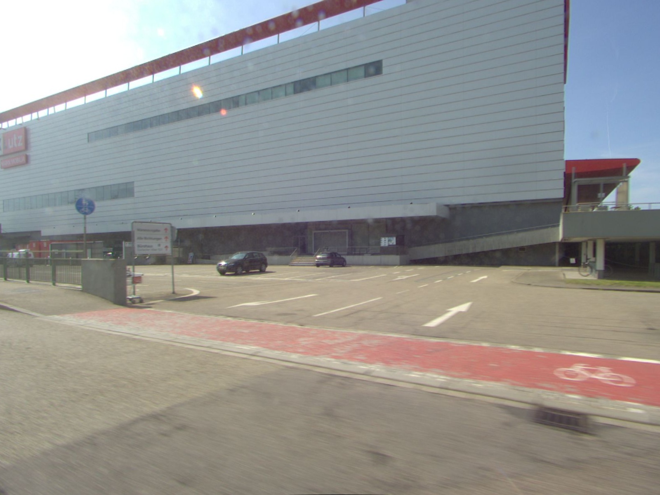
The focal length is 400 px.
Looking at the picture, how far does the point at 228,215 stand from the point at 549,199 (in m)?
35.6

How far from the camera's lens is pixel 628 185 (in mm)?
20425

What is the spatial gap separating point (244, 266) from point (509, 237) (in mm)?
24487

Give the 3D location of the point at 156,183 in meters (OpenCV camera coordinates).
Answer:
(-27.61, -9.75, 64.89)

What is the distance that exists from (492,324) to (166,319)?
732 cm

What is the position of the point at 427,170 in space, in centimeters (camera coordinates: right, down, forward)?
(1038, -787, 4335)

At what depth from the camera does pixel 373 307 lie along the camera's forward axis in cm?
1168

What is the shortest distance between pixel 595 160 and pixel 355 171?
77.9 feet

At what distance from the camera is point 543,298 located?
45.6 ft

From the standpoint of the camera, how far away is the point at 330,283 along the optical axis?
2102 centimetres

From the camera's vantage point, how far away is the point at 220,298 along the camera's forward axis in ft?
45.2

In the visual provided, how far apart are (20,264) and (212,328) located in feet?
44.1

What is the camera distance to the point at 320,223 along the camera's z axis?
5043cm

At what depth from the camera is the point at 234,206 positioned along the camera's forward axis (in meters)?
56.8

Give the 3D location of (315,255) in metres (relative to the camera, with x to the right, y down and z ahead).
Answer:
(-1.52, 0.87, 43.06)

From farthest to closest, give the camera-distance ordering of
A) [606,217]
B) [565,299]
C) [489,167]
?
[489,167] > [606,217] > [565,299]

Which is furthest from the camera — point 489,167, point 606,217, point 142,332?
point 489,167

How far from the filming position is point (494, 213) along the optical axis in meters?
40.6

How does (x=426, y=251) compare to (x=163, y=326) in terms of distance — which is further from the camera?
(x=426, y=251)

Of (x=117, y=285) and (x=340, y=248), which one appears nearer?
(x=117, y=285)

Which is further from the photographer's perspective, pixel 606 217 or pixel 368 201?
pixel 368 201

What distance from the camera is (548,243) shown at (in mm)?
36275

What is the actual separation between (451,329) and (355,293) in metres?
7.42
